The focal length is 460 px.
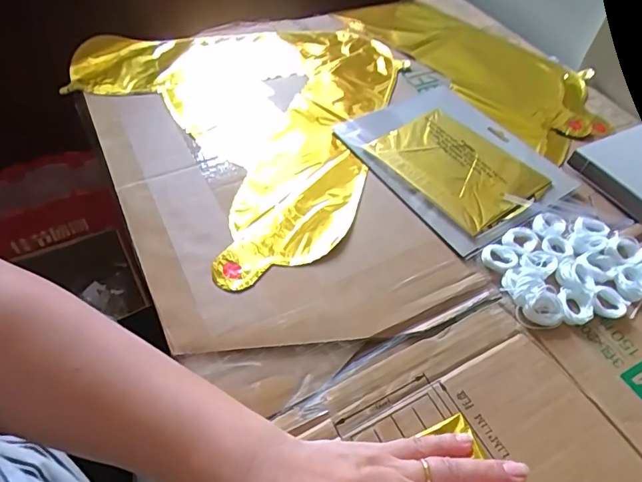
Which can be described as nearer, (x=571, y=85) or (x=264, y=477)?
(x=264, y=477)

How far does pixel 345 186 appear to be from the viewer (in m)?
0.437

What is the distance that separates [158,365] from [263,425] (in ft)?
0.232

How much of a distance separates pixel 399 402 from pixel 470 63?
50.4 centimetres

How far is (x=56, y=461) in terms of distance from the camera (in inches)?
14.67

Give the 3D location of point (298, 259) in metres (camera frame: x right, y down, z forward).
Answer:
(-0.019, 0.016, 0.383)

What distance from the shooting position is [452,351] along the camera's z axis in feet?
1.111

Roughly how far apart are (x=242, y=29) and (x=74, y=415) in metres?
0.576

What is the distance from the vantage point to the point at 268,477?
0.772ft

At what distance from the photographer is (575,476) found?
0.288m

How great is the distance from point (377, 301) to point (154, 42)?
47.9 cm

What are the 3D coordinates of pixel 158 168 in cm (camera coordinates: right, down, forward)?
(-15.3, -6.9, 43.5)

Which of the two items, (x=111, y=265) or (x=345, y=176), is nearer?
(x=345, y=176)

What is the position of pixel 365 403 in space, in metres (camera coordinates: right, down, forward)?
(0.030, 0.110, 0.313)

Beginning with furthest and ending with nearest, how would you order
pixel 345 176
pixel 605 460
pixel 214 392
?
pixel 345 176 → pixel 605 460 → pixel 214 392

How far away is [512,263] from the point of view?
15.19 inches

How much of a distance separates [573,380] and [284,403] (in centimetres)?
20.6

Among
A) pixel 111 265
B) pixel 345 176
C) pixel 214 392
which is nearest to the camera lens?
pixel 214 392

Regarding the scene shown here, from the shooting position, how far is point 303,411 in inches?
12.06

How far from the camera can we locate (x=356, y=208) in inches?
16.74

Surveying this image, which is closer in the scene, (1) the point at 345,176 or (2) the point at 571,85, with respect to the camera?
(1) the point at 345,176

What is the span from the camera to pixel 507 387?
32.3cm

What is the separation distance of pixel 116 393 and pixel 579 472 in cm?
28.1
